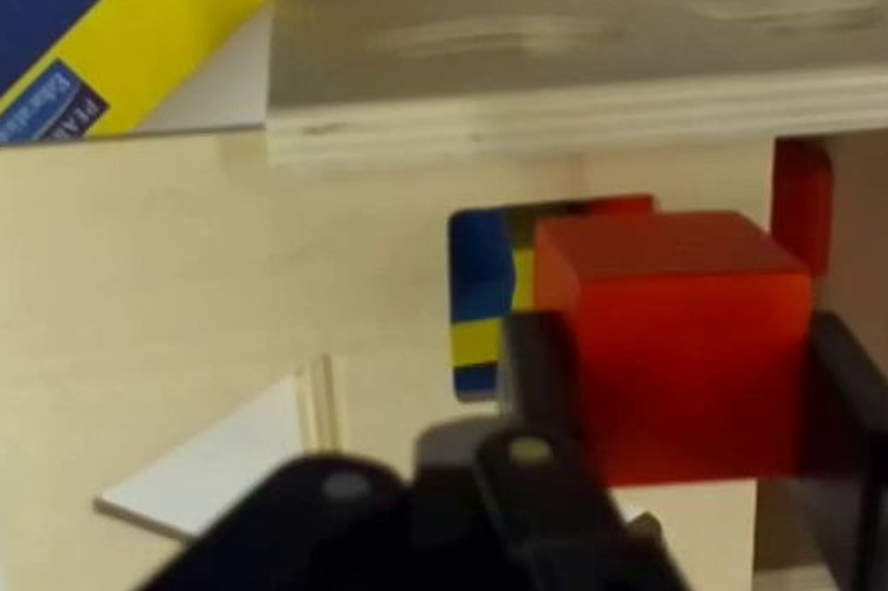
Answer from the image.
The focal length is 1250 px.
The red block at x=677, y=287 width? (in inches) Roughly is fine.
1 inch
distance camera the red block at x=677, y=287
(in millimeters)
154 millimeters
